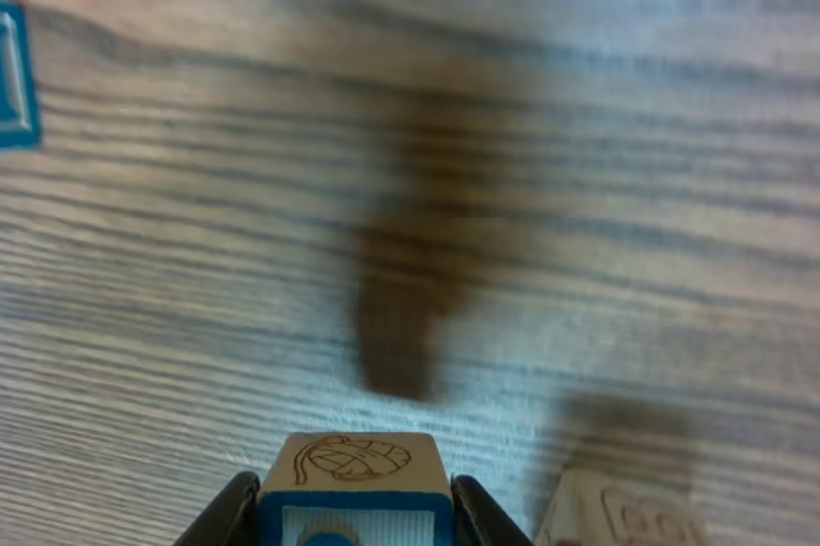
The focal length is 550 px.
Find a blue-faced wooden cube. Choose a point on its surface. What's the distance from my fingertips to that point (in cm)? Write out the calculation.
Where the fingertips would meet: at (352, 506), depth ≈ 9.5 cm
Blue-faced wooden cube: at (356, 502), depth ≈ 8.0 cm
Forward = object depth − fingertip depth = 8.0 − 9.5 = -1.5 cm
Right of the fingertips ≈ 0.1 cm
Down from the fingertips ≈ -0.6 cm
Total distance = √(forward² + right² + down²) = √((-1.5)² + 0.1² + (-0.6)²) = 1.6 cm
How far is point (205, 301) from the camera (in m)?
0.135
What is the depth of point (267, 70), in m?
0.112
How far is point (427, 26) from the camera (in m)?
0.104
